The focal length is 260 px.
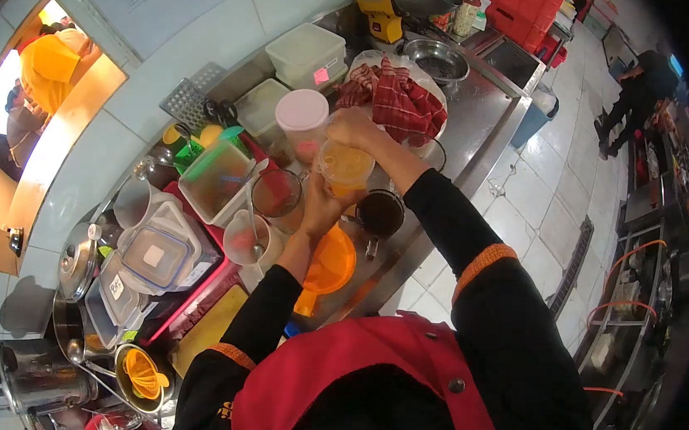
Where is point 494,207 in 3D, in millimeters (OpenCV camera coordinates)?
(958, -55, 1435)

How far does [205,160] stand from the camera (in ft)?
1.500

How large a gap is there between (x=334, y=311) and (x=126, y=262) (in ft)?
1.426

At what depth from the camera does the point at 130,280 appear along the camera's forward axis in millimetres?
325

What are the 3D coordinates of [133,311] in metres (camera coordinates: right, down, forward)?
(-0.371, 0.170, 0.316)

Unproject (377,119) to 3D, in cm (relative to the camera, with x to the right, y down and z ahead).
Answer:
(7.1, -19.7, 50.1)

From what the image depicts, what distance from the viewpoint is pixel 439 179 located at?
0.324 meters

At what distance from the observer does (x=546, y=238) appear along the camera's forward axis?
4.467ft

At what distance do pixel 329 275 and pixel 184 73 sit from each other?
0.568 meters

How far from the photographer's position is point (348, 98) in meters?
0.528

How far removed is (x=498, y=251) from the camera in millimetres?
248

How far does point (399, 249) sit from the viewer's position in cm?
55.1

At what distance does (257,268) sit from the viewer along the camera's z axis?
16.83 inches

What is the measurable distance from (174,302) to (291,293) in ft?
1.139

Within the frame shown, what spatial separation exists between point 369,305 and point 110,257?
21.51 inches

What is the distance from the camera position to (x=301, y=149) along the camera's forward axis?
0.554 m

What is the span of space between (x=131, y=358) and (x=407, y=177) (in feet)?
2.453

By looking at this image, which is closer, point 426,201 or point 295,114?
point 426,201

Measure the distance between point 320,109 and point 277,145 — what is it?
0.179 metres
